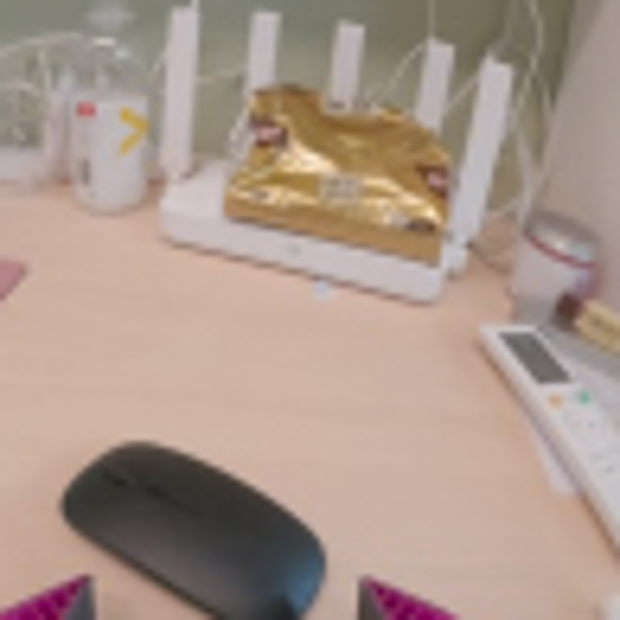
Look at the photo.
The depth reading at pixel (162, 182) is fifty-four centimetres.
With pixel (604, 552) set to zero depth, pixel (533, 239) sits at seventeen centimetres.
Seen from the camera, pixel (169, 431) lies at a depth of twenty-seven centimetres.
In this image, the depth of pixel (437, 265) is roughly thirty-nine centimetres.
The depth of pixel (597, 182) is forty-five centimetres.
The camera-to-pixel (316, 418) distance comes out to twenty-nine centimetres.
